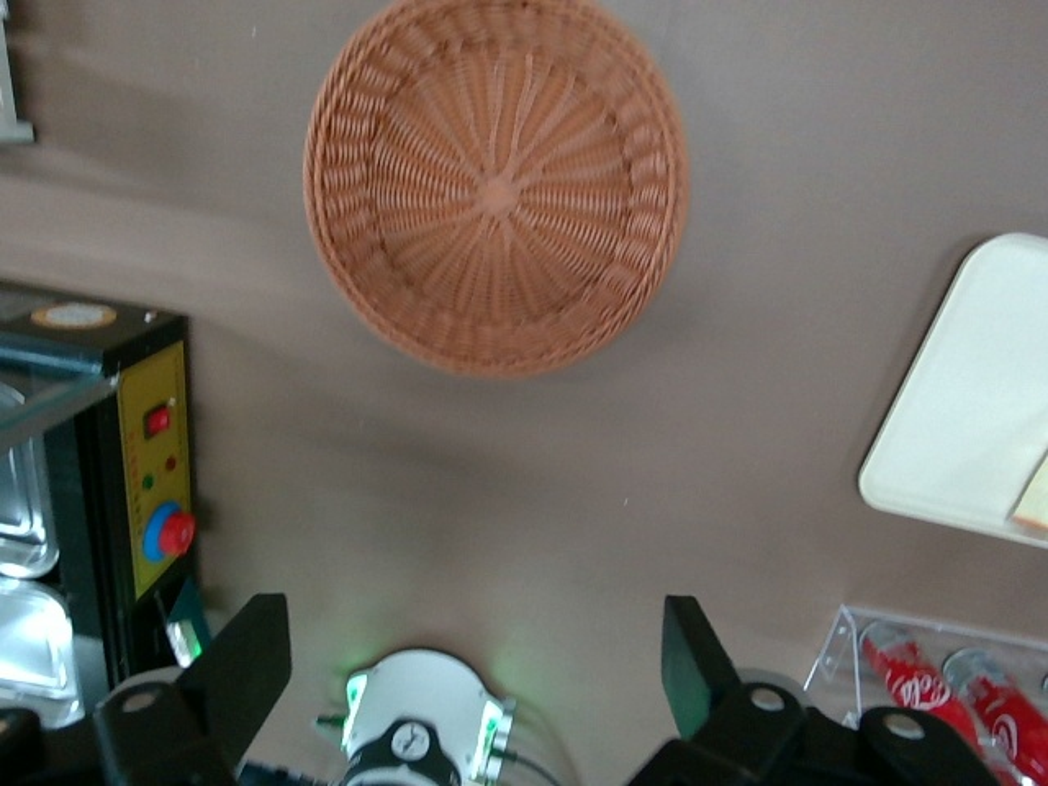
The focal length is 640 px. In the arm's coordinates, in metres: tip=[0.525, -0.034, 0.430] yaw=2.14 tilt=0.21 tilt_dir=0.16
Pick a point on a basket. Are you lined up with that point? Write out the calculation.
Basket: at (496, 185)
Going straight down, the gripper lands at: (551, 294)
Error right in the picture: about -0.045 m
Error up in the picture: about 0.089 m
Picture right, in the arm's axes = (cos(yaw), sin(yaw)) = (cos(2.14), sin(2.14)) = (-0.539, 0.842)
Picture up, in the arm's axes = (-sin(yaw), cos(yaw)) = (-0.842, -0.539)
Move = error right * picture right + error up * picture up = -0.045 * (-0.539, 0.842) + 0.089 * (-0.842, -0.539) = (-0.051, -0.086) m
Target = tip + move = (0.525, -0.034) + (-0.051, -0.086) = (0.474, -0.120) m
Distance to move = sqrt((-0.051)^2 + (-0.086)^2) = 0.100 m
Lined up (within 0.02 m)? 0.100 >= 0.02, so no
